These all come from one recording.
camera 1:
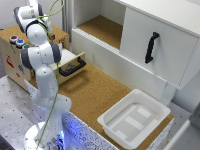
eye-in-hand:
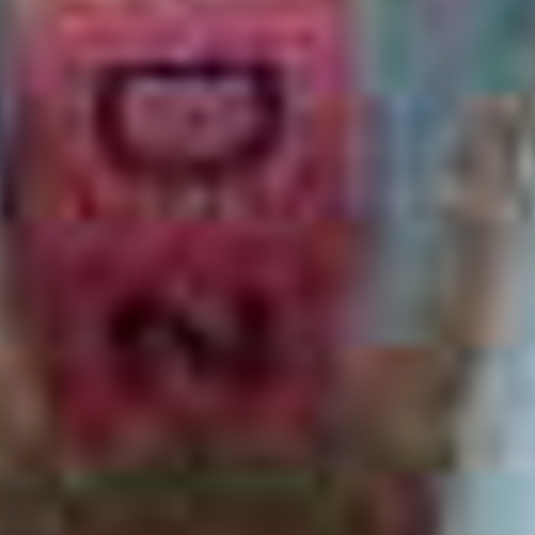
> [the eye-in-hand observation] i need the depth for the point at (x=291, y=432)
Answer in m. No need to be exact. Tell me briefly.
Maybe 0.22 m.
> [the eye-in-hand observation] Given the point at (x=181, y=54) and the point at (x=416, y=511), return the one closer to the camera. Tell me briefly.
The point at (x=181, y=54).
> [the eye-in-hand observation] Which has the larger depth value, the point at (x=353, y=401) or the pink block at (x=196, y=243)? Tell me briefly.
I think the point at (x=353, y=401).
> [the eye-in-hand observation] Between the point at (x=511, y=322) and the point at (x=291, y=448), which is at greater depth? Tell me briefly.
The point at (x=511, y=322).
